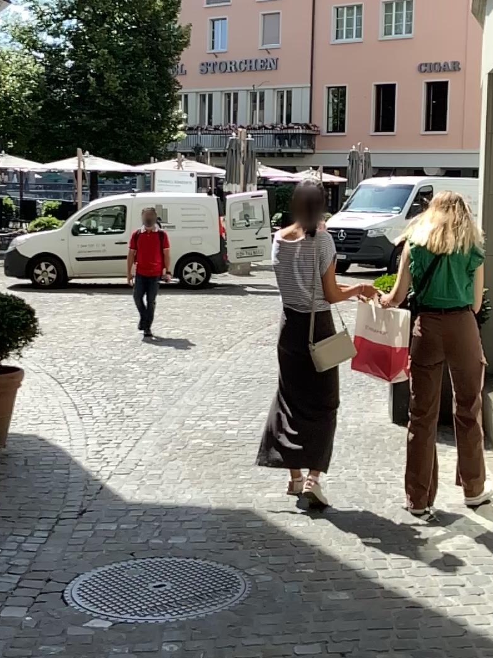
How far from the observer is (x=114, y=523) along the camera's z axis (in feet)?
16.0

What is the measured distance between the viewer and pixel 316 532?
4.70m

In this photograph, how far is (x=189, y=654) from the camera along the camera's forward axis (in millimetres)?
3372

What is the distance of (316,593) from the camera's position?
12.7ft
